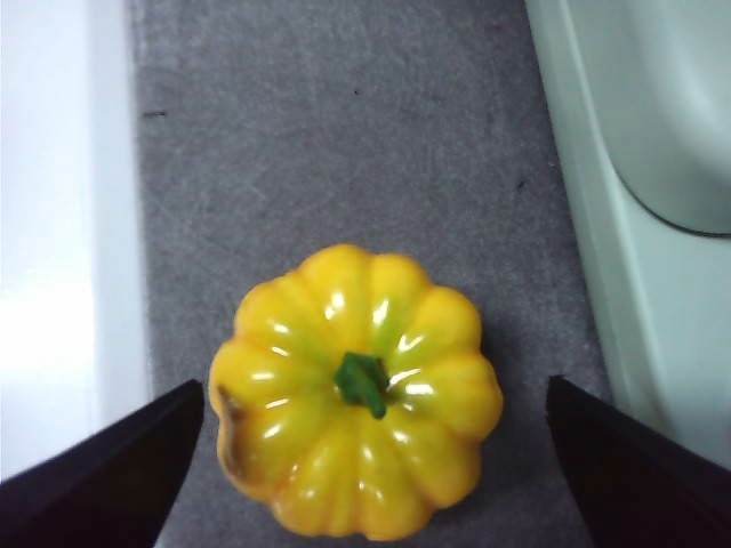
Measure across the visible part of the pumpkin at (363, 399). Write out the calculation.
True size: about 6.6 cm
Edges: (219, 350), (484, 440)
Size in the image = sqrt((484 - 219)^2 + (440 - 350)^2) = 280 px
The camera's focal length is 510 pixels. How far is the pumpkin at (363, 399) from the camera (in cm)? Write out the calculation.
Depth = focal length * true size / size in the image = 510 * 6.6 / 280 = 12.0 cm
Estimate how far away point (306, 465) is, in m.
0.112
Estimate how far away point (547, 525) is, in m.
0.173
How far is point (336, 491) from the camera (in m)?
0.110
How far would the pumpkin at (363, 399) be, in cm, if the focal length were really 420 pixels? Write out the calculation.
Depth = focal length * true size / size in the image = 420 * 6.6 / 280 = 9.9 cm
